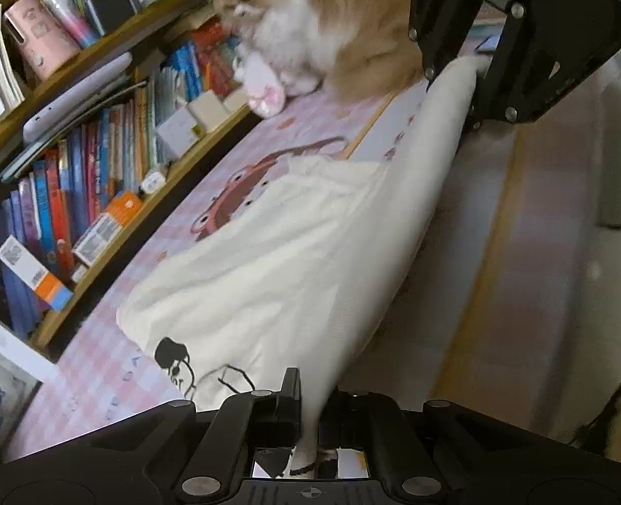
Point (x=497, y=78) and the cream garment near (x=292, y=250) are 177 mm apart.
Of the two, the cream garment near (x=292, y=250) and the orange-and-white cat near (x=337, y=23), the farther is the orange-and-white cat.
The bookshelf near (x=75, y=164) is at a depth of 552 mm.
